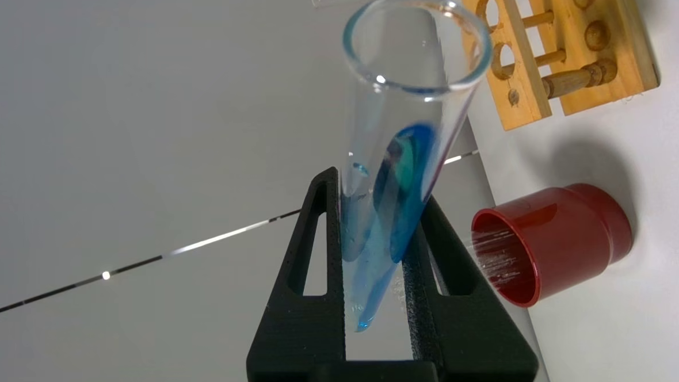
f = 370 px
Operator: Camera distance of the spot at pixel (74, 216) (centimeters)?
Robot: It's about 37.5 centimeters away.
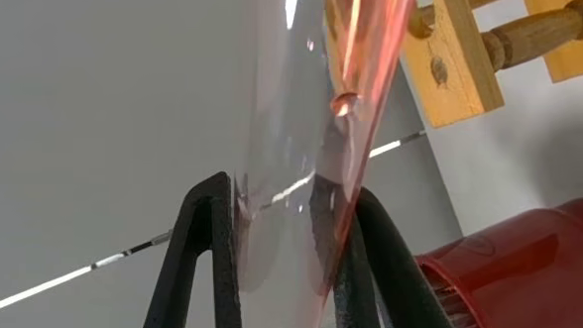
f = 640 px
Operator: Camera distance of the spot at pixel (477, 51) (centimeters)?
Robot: It's about 21.1 centimeters away.
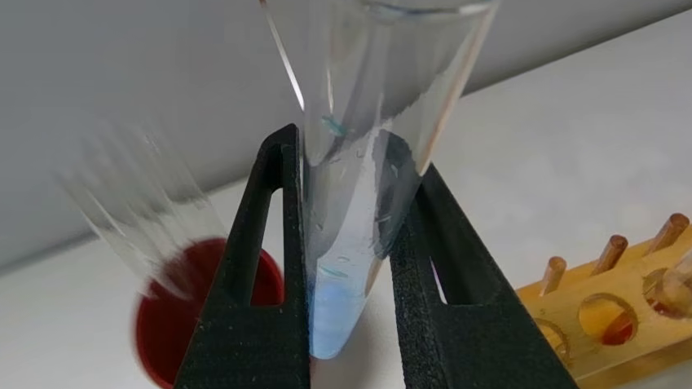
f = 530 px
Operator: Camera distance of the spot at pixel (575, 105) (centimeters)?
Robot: It's about 39.0 centimeters away.
